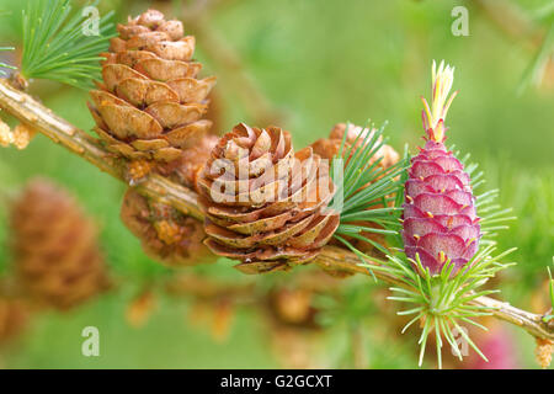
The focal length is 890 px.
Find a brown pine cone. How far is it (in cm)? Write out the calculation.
Position in the image: (150, 95)
Edges: (145, 174), (154, 10)
Size in the image = √((154 − 145)² + (174 − 10)²) = 164 px
True size ≈ 3.0 cm
Distance from the camera = focal length × true size ÷ size in the image = 890 × 3.0 ÷ 164 = 16.3 cm
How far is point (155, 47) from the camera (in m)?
0.163
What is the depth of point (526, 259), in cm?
21.0
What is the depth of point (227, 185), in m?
0.154
